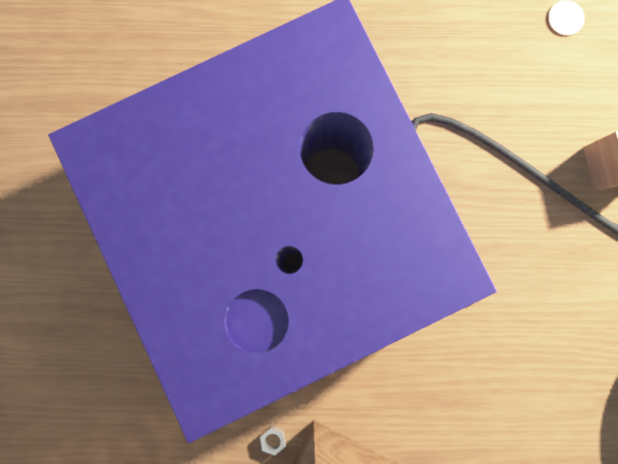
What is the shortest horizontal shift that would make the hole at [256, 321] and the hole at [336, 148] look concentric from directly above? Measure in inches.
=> approximately 3.4 inches
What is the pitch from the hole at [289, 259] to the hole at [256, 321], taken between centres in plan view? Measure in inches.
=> approximately 1.2 inches
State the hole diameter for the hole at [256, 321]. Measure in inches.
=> approximately 1.1 inches
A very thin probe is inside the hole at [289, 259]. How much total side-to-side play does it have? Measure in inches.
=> approximately 0.5 inches
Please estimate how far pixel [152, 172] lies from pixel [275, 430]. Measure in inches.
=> approximately 6.2 inches
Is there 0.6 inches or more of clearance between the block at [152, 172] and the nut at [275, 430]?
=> yes
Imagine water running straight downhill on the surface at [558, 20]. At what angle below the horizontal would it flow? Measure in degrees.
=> approximately 0°
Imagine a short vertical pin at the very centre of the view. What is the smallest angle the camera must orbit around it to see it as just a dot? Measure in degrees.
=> approximately 4°
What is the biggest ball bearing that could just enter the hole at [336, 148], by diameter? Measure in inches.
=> approximately 1.3 inches
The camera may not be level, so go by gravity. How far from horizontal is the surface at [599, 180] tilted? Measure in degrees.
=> approximately 90°
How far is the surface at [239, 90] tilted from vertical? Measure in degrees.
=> approximately 90°
